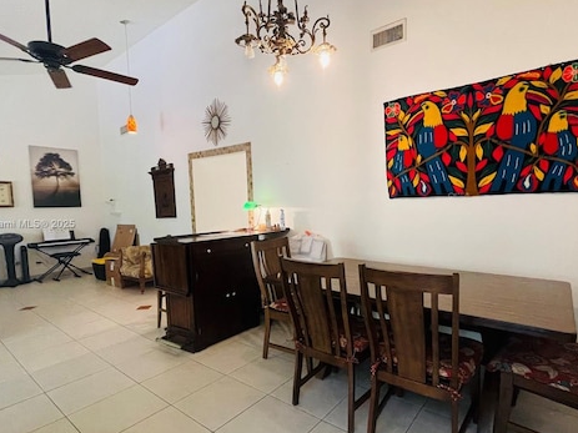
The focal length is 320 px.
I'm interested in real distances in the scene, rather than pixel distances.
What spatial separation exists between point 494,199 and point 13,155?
7945mm

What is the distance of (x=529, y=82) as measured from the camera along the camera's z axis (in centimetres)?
219

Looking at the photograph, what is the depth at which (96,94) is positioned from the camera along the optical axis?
7474 mm

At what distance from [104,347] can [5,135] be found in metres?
5.36

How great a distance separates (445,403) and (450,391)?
735 millimetres

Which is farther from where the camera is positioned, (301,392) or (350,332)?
(301,392)

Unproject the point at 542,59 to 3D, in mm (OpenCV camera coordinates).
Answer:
(1825, -1127, 2159)

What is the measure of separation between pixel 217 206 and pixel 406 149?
2984 millimetres

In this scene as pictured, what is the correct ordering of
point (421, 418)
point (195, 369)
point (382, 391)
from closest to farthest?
point (421, 418) < point (382, 391) < point (195, 369)

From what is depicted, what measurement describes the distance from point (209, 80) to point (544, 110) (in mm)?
4146

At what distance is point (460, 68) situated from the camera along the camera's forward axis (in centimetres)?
253

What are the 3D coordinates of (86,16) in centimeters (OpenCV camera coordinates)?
(-291, -290, 498)

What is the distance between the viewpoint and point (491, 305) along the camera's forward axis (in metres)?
1.64

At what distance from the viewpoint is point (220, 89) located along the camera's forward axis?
4624 millimetres

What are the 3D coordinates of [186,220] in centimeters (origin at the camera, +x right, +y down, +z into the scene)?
(-167, 7, 547)

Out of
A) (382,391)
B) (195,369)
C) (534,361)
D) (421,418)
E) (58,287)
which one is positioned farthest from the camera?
(58,287)

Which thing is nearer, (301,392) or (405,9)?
(301,392)

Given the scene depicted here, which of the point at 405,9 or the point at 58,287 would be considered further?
the point at 58,287

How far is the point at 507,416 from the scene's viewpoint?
159 centimetres

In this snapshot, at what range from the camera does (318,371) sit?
2.39m

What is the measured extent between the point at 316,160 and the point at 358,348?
222 centimetres

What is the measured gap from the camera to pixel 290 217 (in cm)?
392

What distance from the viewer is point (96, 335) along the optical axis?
11.8 feet
